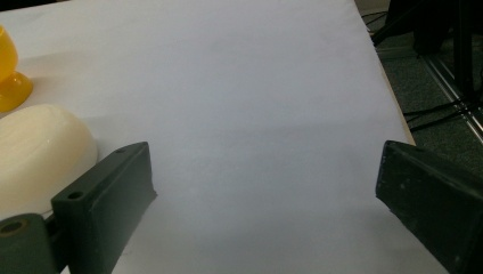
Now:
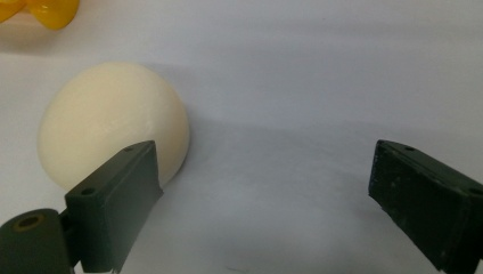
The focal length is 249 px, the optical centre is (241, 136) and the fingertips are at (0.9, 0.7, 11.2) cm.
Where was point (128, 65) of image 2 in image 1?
[55, 109]
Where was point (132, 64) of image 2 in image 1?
[60, 109]
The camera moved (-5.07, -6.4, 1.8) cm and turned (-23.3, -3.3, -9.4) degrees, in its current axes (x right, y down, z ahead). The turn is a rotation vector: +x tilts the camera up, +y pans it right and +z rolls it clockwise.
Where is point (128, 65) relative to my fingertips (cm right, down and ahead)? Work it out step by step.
Match in image 1: (55, 109)
Lens distortion: small
With the camera's turn undone = (55, 109) rotated by (23.3, 3.3, 9.4) degrees = (65, -36)
Shift in y = -36 − 65 = -101 px
Pixels from centre = -36 − 136 = -172 px
Depth = (focal length × move down − pixels from centre × move ahead) / shift = (249 × (-6.4) − (-172) × 1.8) / (-101) = (-1593.6 − (-309.6)) / (-101) = -1284 / (-101) = 12.7 cm
Right of the camera = (x − centre x) × depth / focal length = (128 − 241) × 12.7 / 249 = -5.8 cm
Down from the camera = (y − centre y) × depth / focal length = (65 − 136) × 12.7 / 249 = -3.6 cm
Offset = (right, down, depth) − fingertips = (-5.8, -3.6, 12.7) − (0.9, 0.7, 11.2) = (-6.7, -4.3, 1.5) cm
Between the fingers? no
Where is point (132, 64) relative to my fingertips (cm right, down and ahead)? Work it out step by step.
Match in image 1: (60, 109)
Lens distortion: small
With the camera's turn undone = (60, 109) rotated by (23.3, 3.3, 9.4) degrees = (70, -35)
Shift in y = -35 − 64 = -99 px
Pixels from centre = -35 − 136 = -171 px
Depth = (focal length × move down − pixels from centre × move ahead) / shift = (249 × (-6.4) − (-171) × 1.8) / (-99) = (-1593.6 − (-307.8)) / (-99) = -1285.8 / (-99) = 13.0 cm
Right of the camera = (x − centre x) × depth / focal length = (132 − 241) × 13.0 / 249 = -5.7 cm
Down from the camera = (y − centre y) × depth / focal length = (64 − 136) × 13.0 / 249 = -3.8 cm
Offset = (right, down, depth) − fingertips = (-5.7, -3.8, 13.0) − (0.9, 0.7, 11.2) = (-6.6, -4.5, 1.8) cm
Between the fingers? no
